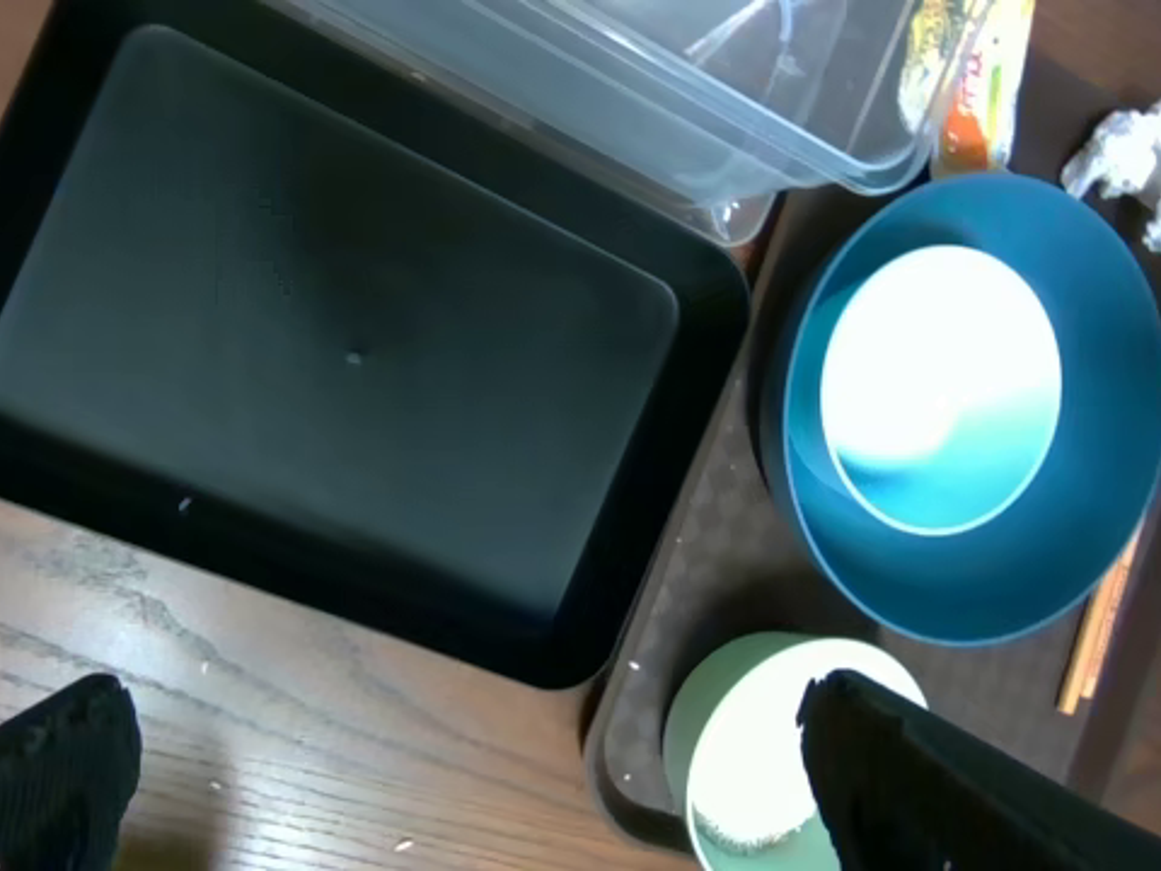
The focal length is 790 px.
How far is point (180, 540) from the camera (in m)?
0.30
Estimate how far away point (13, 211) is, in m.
0.28
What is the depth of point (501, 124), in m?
0.31
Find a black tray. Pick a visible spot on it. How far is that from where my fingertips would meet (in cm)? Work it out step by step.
Where the fingertips would meet: pixel (458, 715), depth ≈ 9.5 cm
Black tray: pixel (310, 342), depth ≈ 31.3 cm
Forward = object depth - fingertip depth = 31.3 - 9.5 = 21.8 cm
Right of the fingertips ≈ -6.1 cm
Down from the fingertips ≈ -7.2 cm
Total distance = sqrt(forward^2 + right^2 + down^2) = sqrt(21.8^2 + (-6.1)^2 + (-7.2)^2) = 23.8 cm
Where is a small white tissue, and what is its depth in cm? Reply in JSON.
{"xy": [1154, 156], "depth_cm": 37.9}
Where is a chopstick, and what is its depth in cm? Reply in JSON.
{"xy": [1092, 649], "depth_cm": 41.3}
